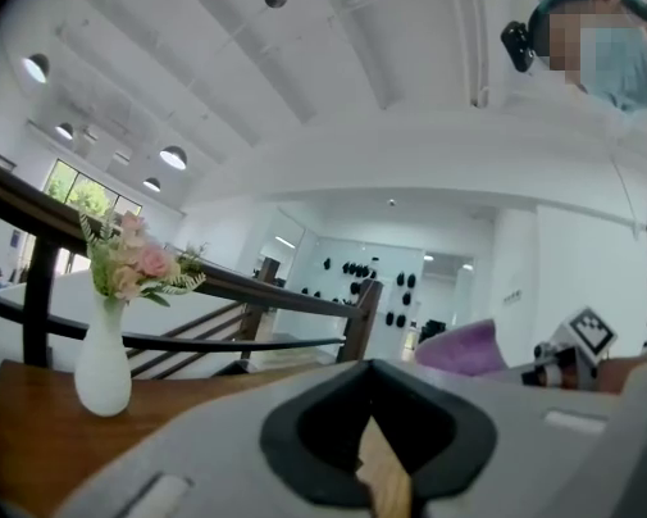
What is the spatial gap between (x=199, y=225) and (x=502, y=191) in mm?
5839

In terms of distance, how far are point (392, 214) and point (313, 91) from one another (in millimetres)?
2983

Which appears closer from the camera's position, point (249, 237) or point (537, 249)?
point (537, 249)

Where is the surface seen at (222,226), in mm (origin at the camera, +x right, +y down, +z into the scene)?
(-2165, -696, 4025)

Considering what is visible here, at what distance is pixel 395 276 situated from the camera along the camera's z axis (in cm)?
391.9

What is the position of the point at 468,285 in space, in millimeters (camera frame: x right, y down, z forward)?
(2969, 534, 3266)

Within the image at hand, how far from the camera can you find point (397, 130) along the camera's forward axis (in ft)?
7.715

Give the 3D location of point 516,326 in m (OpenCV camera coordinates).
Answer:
(2.087, 0.743, 1.392)

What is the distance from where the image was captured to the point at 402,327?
3506mm

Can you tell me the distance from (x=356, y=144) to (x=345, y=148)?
0.184 metres

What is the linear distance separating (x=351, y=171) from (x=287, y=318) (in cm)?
314.1

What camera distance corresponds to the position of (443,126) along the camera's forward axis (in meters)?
2.016

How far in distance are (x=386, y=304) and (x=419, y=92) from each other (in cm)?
389.6

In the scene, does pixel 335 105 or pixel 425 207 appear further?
pixel 425 207

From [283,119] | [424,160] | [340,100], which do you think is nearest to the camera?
[424,160]

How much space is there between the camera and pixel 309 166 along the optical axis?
291.8 cm

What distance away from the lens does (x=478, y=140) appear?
5.577 feet

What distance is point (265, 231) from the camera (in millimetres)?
3871

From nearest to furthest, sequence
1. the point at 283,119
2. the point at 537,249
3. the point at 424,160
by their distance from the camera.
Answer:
1. the point at 537,249
2. the point at 424,160
3. the point at 283,119

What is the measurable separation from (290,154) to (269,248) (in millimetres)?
1941

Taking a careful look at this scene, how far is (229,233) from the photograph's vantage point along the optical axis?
12.476 ft

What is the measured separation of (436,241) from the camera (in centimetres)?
359.7

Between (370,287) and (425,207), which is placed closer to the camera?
(370,287)
